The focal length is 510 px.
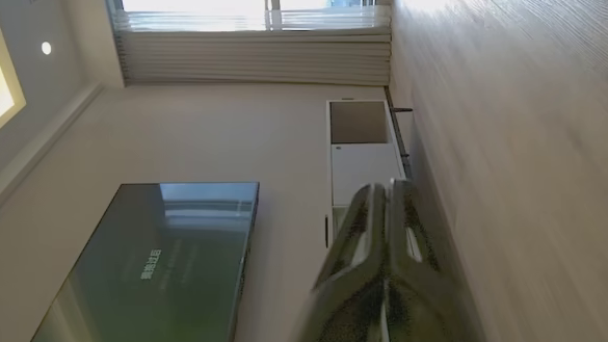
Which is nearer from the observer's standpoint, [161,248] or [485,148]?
[485,148]

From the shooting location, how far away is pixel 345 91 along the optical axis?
3.718 metres

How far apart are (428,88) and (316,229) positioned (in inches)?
33.96

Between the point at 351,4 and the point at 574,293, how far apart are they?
10.130 feet

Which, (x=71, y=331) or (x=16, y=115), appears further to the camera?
(x=16, y=115)

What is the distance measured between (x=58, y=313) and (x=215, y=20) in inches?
89.43

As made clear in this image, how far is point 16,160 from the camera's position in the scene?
3.280 m

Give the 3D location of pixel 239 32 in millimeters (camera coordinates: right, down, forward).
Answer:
(-450, -978, 3694)

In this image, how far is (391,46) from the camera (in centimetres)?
363.9

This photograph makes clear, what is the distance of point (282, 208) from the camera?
2676 millimetres

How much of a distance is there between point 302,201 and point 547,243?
1666 mm

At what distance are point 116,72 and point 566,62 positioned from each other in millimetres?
3460

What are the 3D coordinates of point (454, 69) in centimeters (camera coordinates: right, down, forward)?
(57.9, -38.7, 190.6)

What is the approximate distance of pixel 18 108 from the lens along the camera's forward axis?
10.780 feet

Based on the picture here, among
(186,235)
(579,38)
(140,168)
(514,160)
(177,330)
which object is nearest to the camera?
(579,38)

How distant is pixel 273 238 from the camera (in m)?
2.510

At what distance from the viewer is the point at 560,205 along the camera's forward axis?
106.2 centimetres

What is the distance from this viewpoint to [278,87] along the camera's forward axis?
3.813 meters

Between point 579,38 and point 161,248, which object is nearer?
point 579,38

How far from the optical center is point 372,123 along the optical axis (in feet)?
8.626

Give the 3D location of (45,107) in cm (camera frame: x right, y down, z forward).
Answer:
(-164.3, -41.7, 356.4)

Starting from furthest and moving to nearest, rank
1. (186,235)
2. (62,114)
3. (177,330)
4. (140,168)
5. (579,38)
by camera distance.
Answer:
(62,114) → (140,168) → (186,235) → (177,330) → (579,38)

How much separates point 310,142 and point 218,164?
543 millimetres
